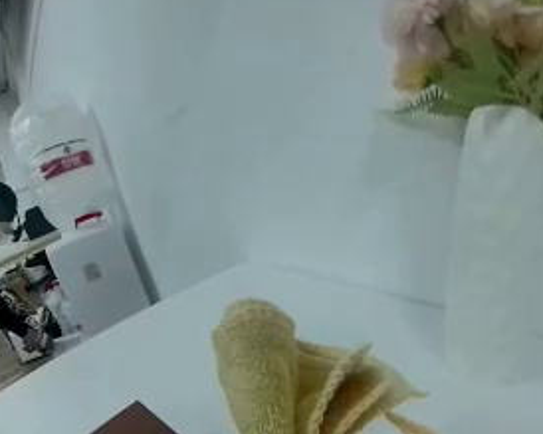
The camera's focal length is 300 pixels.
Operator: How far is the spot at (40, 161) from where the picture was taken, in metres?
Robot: 0.982 metres
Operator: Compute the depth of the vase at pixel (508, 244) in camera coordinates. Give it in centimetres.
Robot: 15.6 centimetres
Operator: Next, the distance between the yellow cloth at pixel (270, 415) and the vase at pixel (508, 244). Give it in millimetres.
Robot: 173 millimetres
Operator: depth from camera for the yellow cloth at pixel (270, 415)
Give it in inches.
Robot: 3.1 inches
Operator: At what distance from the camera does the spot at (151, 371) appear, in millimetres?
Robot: 294 millimetres
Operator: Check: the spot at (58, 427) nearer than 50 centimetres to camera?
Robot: Yes
